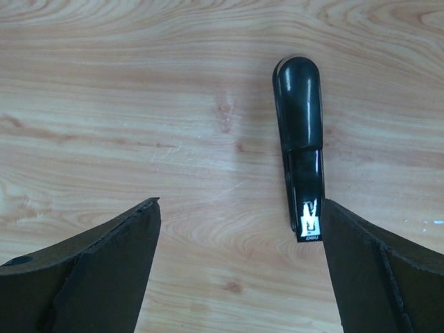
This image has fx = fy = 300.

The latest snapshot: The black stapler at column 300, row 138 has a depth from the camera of 207 millimeters.
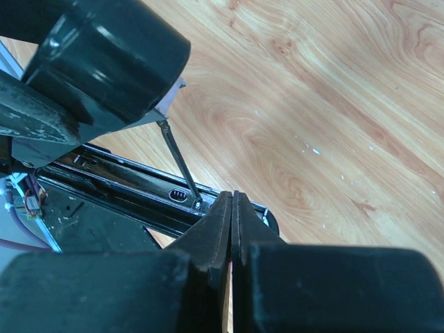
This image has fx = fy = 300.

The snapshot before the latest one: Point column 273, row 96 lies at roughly 255 millimeters from the camera.
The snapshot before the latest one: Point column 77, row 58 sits 283 millimeters from the camera.
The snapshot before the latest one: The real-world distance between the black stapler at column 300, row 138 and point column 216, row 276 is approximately 171 millimeters.
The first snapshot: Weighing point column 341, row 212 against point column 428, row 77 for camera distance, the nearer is point column 341, row 212.
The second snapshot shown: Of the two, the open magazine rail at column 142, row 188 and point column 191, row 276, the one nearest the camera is point column 191, row 276.
